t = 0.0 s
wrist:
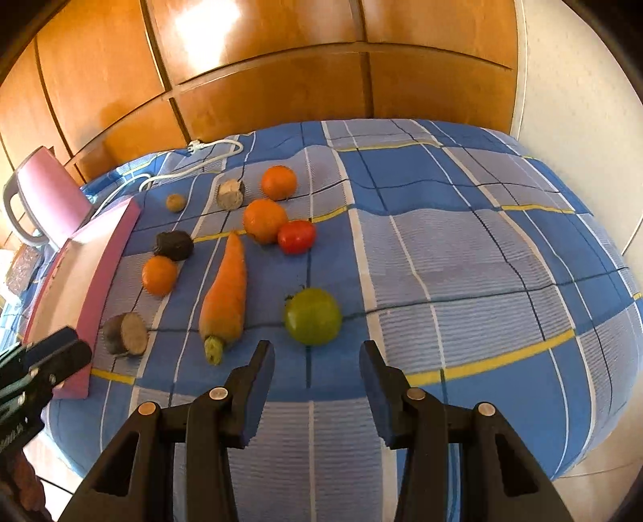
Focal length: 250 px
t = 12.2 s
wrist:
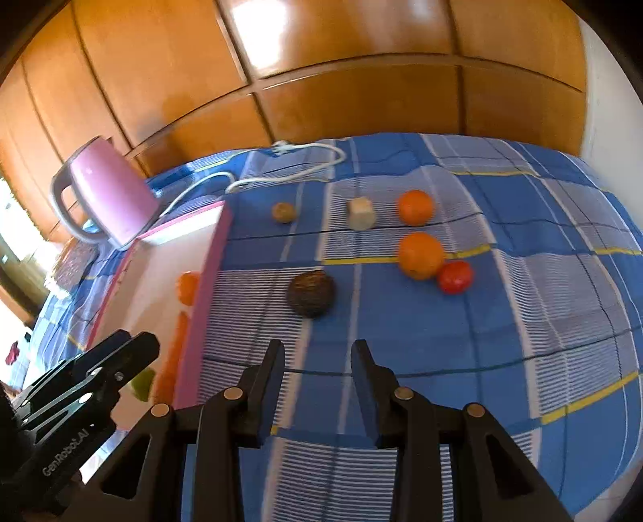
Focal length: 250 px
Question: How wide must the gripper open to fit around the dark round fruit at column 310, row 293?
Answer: 4.1 cm.

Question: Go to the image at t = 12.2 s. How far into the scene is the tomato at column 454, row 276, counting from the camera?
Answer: 16.8 cm.

